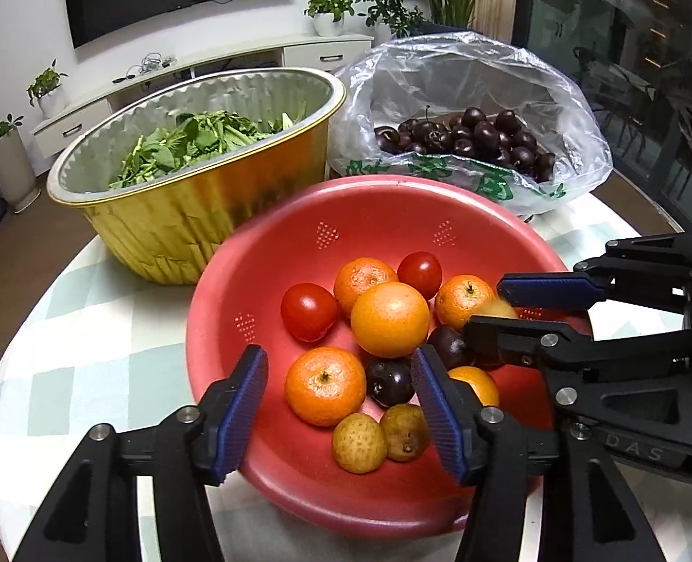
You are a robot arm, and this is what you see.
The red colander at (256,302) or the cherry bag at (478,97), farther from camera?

the cherry bag

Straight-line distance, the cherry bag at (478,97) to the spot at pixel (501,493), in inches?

~14.8 inches

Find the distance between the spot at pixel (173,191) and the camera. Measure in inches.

~5.5 inches

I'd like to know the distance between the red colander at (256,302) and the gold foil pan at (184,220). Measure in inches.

~2.5 inches

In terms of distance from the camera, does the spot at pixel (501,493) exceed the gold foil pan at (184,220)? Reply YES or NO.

NO

